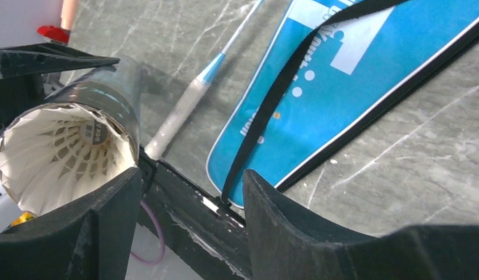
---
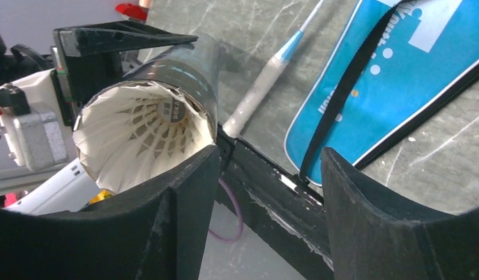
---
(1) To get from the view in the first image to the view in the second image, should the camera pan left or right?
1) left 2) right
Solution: 1) left
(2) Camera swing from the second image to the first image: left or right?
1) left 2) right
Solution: 2) right
